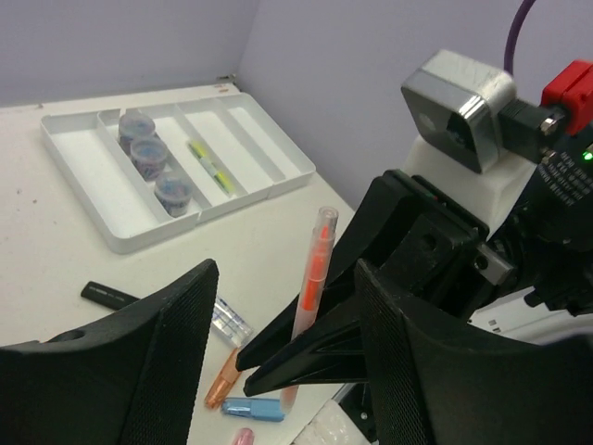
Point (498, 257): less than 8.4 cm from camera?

no

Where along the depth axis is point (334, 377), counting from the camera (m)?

0.193 m

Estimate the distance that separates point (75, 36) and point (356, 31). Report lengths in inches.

20.5 in

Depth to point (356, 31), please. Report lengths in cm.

72.7 cm

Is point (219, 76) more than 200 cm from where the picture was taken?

no

